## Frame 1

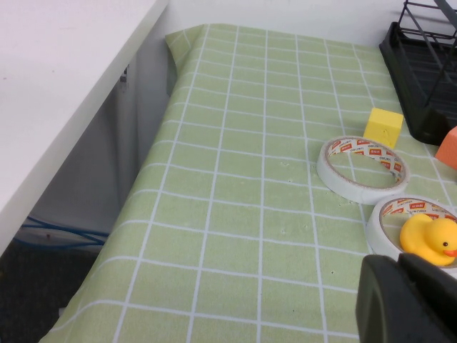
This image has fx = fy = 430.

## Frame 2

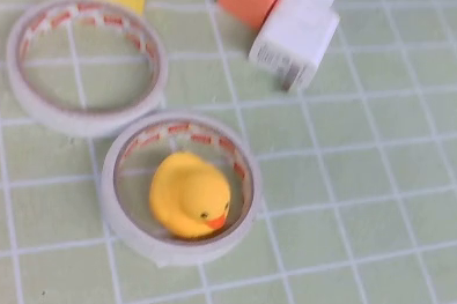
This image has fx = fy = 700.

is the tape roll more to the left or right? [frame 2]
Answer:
left
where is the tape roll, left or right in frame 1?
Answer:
right
